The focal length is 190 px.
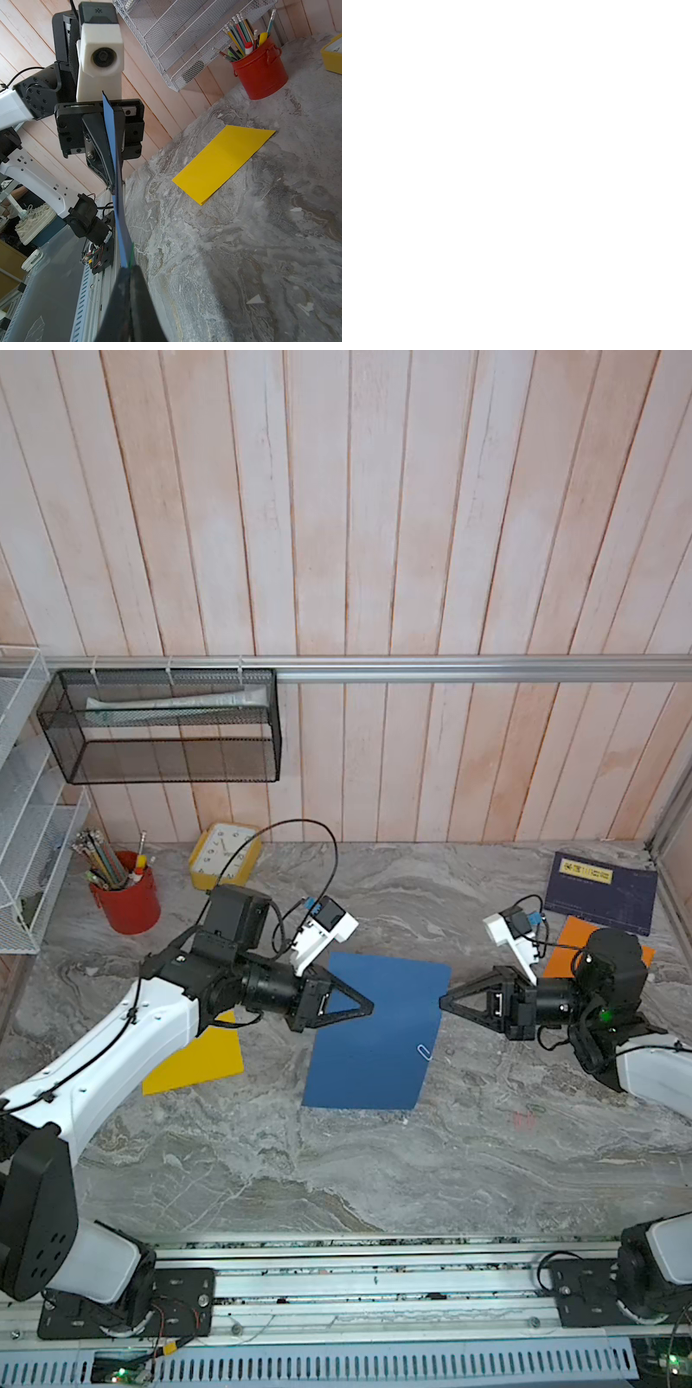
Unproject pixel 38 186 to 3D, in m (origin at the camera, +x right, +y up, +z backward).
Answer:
(-0.314, -0.036, -0.402)

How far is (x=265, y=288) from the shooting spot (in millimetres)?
270

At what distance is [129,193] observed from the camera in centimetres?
67.0

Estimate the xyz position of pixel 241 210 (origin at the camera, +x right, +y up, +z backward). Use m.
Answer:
(0.117, -0.063, -0.365)

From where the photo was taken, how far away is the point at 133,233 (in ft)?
1.649

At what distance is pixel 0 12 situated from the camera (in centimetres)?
50.3

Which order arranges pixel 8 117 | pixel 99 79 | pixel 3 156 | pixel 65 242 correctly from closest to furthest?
pixel 99 79 → pixel 8 117 → pixel 3 156 → pixel 65 242

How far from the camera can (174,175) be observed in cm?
56.8

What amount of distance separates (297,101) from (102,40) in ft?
1.479

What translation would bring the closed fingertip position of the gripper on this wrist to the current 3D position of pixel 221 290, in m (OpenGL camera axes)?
(0.088, -0.109, -0.201)

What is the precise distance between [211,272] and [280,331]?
9.9 cm

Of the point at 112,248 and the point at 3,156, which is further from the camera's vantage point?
the point at 112,248

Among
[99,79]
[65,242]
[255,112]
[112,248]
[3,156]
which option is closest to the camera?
[99,79]

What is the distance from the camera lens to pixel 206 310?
28.7 centimetres

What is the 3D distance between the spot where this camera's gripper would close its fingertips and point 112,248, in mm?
442

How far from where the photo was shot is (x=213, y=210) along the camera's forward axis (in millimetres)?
400

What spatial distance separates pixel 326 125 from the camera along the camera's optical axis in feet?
1.255

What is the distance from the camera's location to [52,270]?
2.087 ft

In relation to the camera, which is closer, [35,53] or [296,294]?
[296,294]

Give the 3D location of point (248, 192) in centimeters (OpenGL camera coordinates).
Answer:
(13.4, -3.5, -38.3)

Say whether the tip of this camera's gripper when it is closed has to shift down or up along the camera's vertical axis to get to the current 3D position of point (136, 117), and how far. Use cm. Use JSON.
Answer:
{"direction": "up", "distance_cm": 10.5}

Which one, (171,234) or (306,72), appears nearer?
(171,234)

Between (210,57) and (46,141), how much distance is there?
2.137 feet

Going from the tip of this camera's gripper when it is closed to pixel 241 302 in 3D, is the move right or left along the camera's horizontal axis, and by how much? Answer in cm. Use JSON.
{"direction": "right", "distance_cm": 10.6}

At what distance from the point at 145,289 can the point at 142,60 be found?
0.684 metres

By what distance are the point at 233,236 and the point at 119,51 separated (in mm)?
302

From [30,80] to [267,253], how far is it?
0.407 meters
